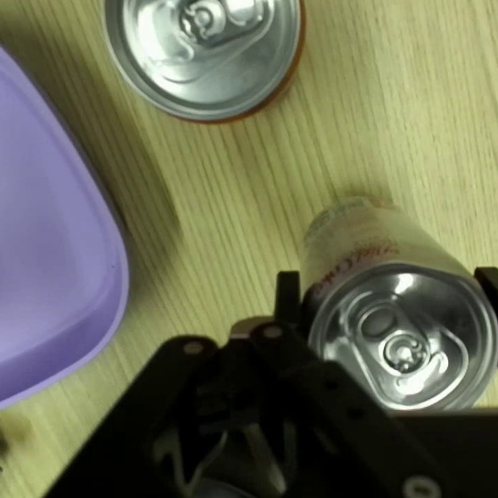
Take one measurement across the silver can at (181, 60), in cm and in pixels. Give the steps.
True span: about 5.1 cm
Edges: (115, 60), (297, 60)
Apparent span = 297 - 115 = 182 px
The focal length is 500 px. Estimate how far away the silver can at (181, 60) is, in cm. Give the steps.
Distance from the camera = focal length * true span / apparent span = 500 * 5.1 / 182 = 14.0 cm
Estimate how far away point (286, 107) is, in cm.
24.5
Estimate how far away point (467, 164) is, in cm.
25.3
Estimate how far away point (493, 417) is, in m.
0.093
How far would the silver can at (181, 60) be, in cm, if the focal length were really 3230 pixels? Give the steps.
Distance from the camera = focal length * true span / apparent span = 3230 * 5.1 / 182 = 90.5 cm
